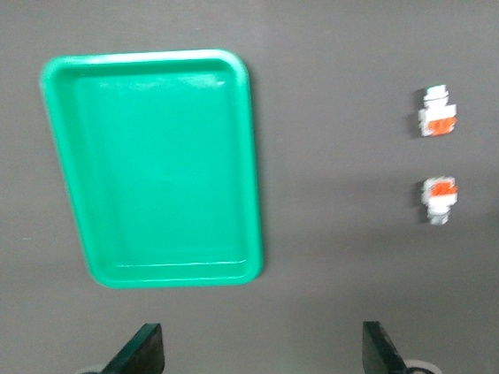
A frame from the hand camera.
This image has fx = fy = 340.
- Would pushing the orange insert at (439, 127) toward the gripper mean moving it leftward in the camera's view?
- yes
- Panning which way, left or right, would carry the orange insert out of view before it ever reaches the centre?
- left
